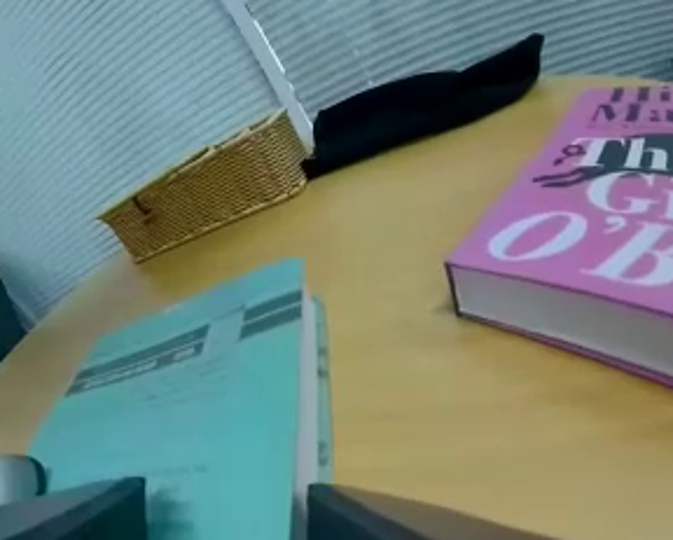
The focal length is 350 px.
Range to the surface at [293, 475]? 10.6 centimetres
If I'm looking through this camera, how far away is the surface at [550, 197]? 15.9 centimetres
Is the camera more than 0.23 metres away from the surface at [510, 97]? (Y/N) Y
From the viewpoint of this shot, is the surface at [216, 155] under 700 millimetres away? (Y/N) Y
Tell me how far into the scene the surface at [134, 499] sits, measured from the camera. 7.1 centimetres
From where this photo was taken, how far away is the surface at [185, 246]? 43.7 centimetres
